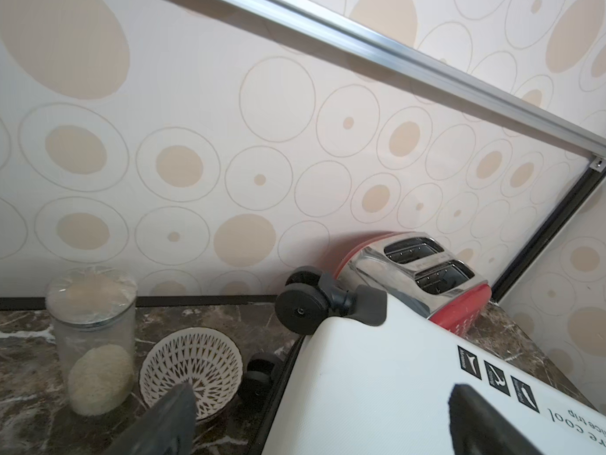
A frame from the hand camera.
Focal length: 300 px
Q: Is the wheel located at (x=300, y=301) positioned to the left or right of the gripper in this frame? Reply in plain English.
A: The wheel located at (x=300, y=301) is positioned to the gripper's left.
Q: How far forward, along the gripper's axis, is the wheel located at (x=300, y=301) from the tips of the jaws in cm? Reply in plain English.
A: In the gripper's forward direction, the gap from the tips to the wheel located at (x=300, y=301) measures 17.3cm.
